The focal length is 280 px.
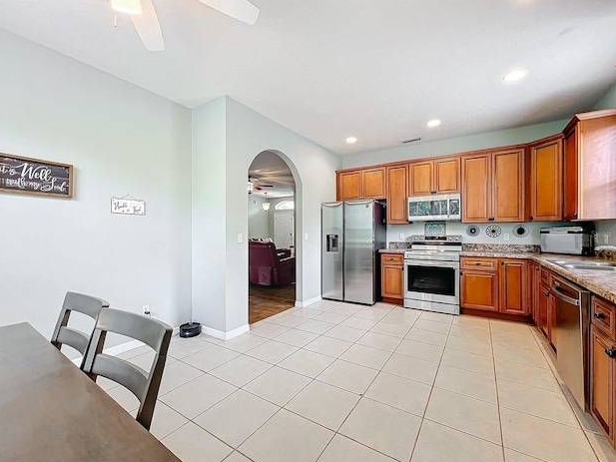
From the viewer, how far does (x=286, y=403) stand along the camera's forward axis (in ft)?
6.31

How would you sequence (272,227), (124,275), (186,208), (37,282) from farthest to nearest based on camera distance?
(272,227), (186,208), (124,275), (37,282)

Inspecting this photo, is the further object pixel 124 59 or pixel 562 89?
pixel 562 89

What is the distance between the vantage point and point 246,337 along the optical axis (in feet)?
10.2

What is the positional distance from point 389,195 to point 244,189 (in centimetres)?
259

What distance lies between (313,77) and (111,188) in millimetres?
2227

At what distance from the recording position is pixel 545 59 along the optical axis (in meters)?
2.40

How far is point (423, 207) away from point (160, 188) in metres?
3.72

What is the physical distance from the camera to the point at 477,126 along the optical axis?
396 cm

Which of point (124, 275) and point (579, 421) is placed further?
point (124, 275)

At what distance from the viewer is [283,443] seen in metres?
1.57

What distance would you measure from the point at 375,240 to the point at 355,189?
113cm

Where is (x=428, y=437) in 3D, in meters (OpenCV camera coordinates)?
(0.71, 1.22, 1.61)

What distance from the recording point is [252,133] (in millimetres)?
3435

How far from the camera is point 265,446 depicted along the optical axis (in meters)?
1.55

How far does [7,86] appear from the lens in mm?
2115

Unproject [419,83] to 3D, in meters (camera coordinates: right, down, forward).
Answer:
(1.13, -1.50, 2.81)

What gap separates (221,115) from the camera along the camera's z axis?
3107mm

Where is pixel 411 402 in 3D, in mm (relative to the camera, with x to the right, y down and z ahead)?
(732, 1211, 1935)

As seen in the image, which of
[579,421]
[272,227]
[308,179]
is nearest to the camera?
[579,421]

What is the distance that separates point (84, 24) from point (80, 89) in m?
0.65

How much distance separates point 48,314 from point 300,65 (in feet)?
9.90

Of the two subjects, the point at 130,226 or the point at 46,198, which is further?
the point at 130,226
